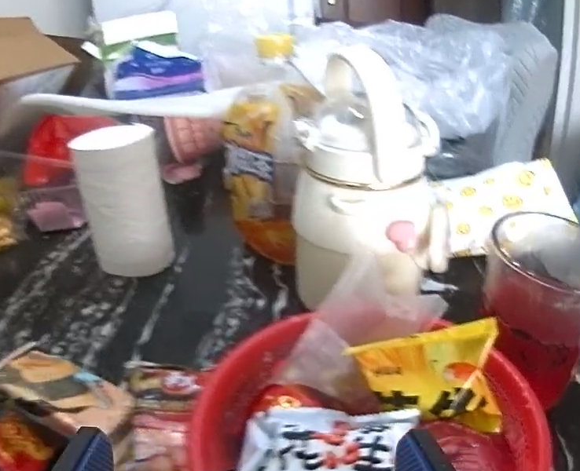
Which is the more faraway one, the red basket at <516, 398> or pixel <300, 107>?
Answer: pixel <300, 107>
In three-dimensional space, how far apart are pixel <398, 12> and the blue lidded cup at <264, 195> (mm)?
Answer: not in this picture
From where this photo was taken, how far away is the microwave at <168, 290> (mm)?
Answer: not in view
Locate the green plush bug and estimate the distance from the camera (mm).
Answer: not in view
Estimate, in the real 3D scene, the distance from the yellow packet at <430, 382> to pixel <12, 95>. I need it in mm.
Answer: around 553 mm
